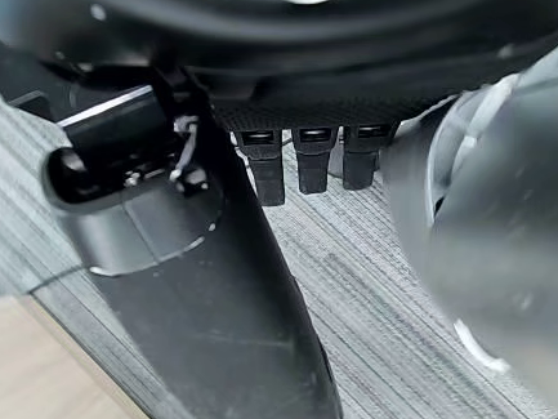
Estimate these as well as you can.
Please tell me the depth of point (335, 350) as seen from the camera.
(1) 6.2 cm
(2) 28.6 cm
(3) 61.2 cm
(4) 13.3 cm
(3) 61.2 cm
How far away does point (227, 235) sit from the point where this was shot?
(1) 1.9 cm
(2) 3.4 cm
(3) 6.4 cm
(3) 6.4 cm
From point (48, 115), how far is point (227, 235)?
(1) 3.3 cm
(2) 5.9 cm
(1) 3.3 cm
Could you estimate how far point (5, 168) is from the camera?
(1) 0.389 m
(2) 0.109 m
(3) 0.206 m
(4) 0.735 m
(4) 0.735 m
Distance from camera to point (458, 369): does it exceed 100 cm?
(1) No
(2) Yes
(1) No
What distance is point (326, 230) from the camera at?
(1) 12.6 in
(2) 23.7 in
(2) 23.7 in
